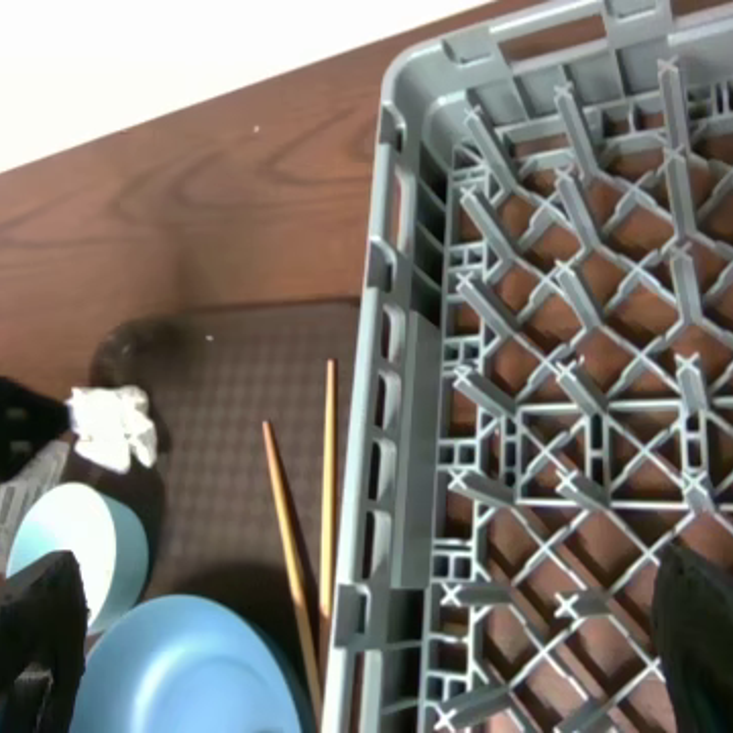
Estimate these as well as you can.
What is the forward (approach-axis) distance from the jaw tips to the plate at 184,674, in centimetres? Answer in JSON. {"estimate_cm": 25.3}
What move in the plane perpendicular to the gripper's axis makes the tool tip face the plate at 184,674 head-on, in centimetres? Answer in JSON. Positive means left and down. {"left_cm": 13.4, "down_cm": 31.5}
